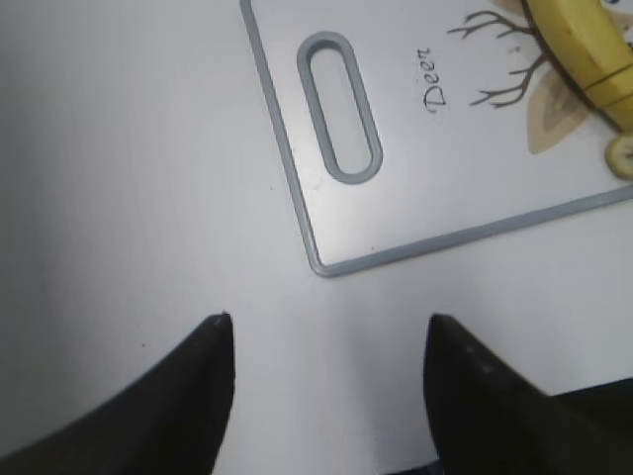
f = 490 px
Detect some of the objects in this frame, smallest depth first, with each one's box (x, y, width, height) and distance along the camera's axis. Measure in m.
yellow banana: [527, 0, 106, 179]; 0.284 m
white cutting board: [242, 0, 391, 276]; 0.312 m

